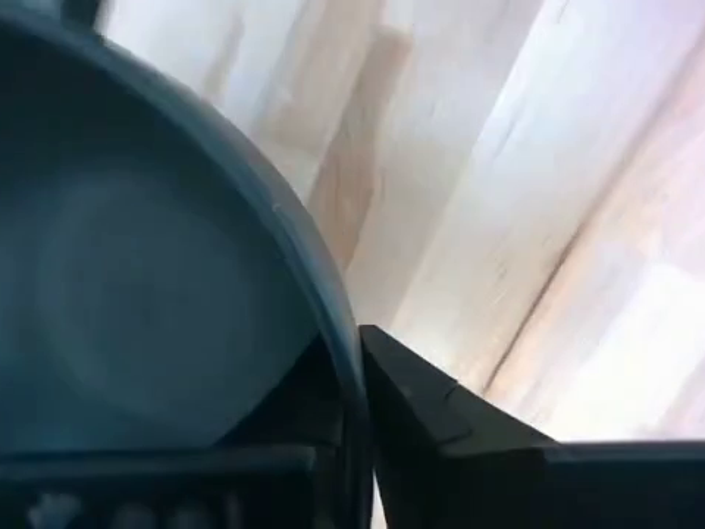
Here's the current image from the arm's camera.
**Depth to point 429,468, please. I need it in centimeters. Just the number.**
6.6

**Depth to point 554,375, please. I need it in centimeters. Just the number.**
16.2

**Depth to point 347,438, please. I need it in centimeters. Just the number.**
7.4

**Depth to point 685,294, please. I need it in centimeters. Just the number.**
15.1

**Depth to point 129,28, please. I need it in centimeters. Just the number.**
16.5

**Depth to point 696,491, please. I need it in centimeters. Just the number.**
3.9

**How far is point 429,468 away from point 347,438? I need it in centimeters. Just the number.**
1.4

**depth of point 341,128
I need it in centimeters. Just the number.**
15.9

